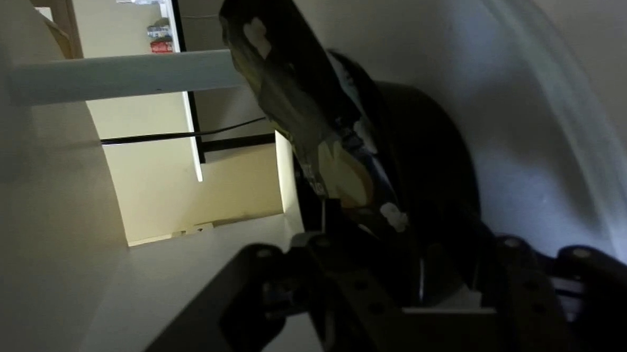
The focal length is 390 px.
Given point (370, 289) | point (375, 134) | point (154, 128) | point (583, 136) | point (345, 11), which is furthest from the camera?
point (154, 128)

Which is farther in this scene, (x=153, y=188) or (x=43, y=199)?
(x=153, y=188)

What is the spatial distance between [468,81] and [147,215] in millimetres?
2655

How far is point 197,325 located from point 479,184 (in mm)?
150

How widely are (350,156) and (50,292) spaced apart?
25.4 centimetres

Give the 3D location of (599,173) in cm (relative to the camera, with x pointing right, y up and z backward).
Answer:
(10.1, 0.1, -13.6)

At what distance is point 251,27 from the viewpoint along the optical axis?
167 millimetres

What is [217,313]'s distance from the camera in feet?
0.30

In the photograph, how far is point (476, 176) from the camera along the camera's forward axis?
0.19m

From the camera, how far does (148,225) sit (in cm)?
257.9

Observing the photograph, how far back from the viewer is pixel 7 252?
235mm

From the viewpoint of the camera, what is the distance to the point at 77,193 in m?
0.39

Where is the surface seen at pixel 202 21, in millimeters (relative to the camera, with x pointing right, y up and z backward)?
(-716, 993, -2516)

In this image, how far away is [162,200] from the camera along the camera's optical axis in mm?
2549

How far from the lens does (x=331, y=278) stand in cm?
9.8

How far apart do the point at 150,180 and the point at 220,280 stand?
8.509 feet

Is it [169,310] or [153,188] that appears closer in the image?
[169,310]

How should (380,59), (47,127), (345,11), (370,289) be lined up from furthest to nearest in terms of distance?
1. (47,127)
2. (345,11)
3. (380,59)
4. (370,289)

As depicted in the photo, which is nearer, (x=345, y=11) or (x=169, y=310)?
(x=345, y=11)

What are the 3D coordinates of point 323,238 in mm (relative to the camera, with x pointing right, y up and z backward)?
(3, -20, -125)

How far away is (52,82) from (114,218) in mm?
274

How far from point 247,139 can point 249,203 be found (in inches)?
20.18

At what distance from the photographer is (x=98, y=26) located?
2.48 meters
